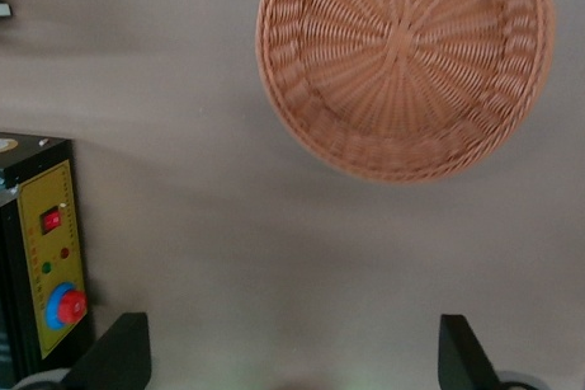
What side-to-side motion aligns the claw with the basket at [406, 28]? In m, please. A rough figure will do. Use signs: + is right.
0.09

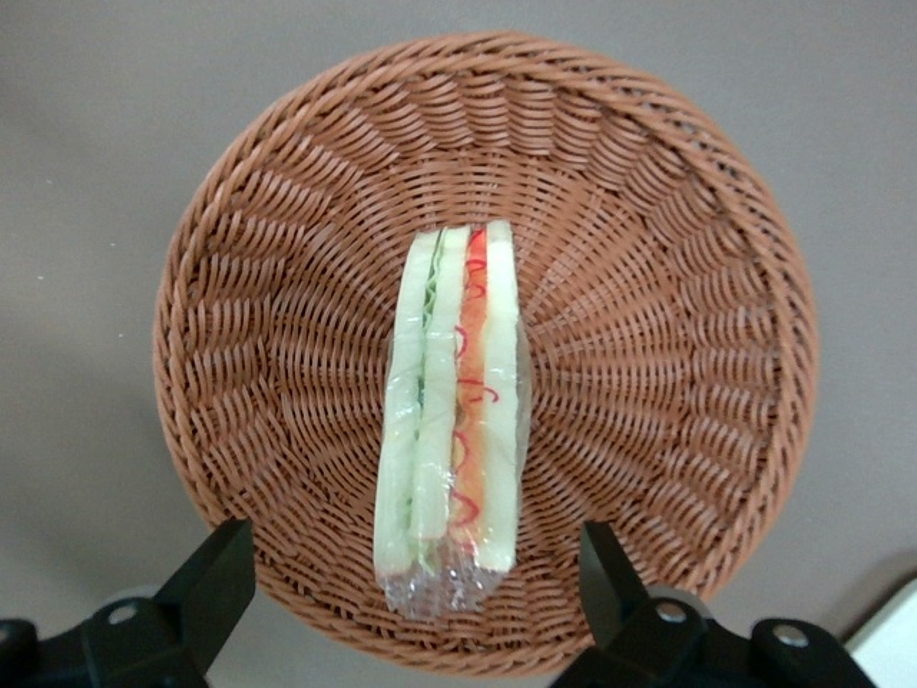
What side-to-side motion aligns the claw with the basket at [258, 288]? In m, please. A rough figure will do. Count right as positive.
-0.09

